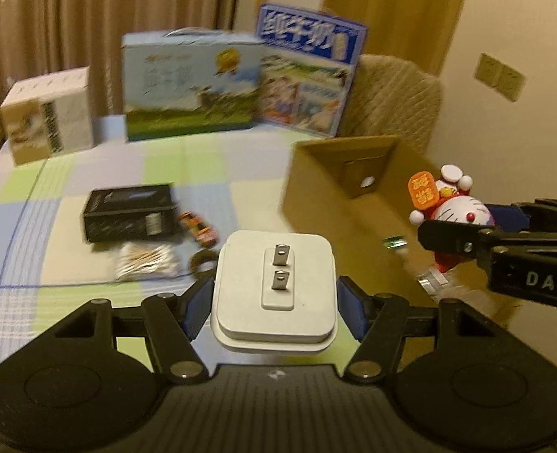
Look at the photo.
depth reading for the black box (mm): 347
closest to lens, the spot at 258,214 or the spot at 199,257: spot at 199,257
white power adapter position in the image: 275,291
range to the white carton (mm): 409
